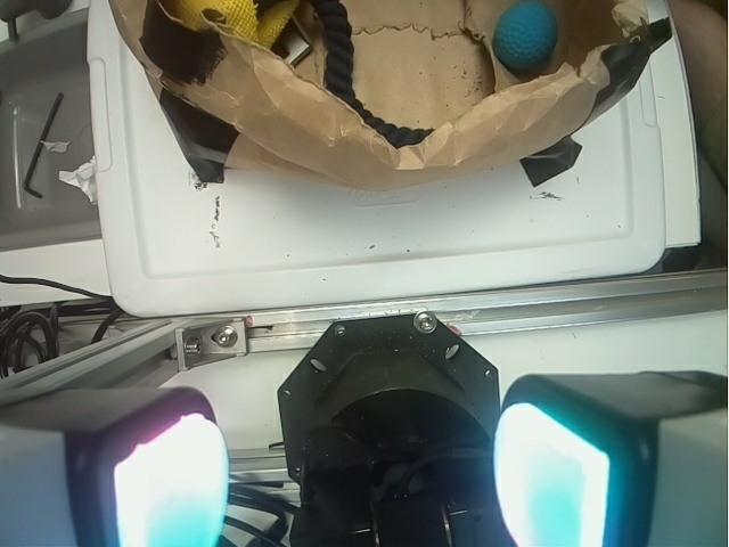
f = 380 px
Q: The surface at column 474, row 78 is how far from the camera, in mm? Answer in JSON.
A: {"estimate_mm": 229}
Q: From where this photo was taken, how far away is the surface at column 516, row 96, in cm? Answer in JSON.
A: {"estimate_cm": 13}
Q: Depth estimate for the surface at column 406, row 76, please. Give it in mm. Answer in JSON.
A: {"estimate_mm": 230}
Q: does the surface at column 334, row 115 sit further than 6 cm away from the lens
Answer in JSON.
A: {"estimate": true}
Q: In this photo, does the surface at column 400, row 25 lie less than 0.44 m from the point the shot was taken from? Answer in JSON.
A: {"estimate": true}
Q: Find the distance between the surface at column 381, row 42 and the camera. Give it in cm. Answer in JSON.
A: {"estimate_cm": 23}
